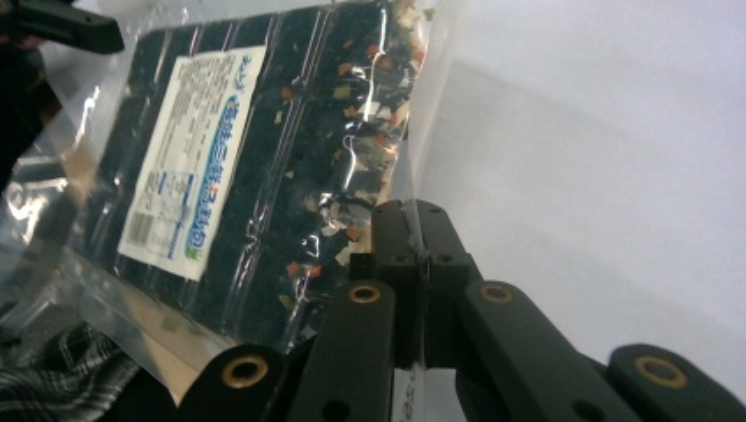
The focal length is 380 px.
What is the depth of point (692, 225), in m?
0.116
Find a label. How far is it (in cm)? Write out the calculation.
Location: (175, 211)
Opposite edges: (158, 265), (223, 52)
Size in the image = √((223 − 158)² + (265 − 52)²) = 223 px
True size ≈ 9.7 cm
Distance = focal length × true size ÷ size in the image = 380 × 9.7 ÷ 223 = 16.5 cm
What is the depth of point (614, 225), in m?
0.123
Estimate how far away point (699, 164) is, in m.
0.123
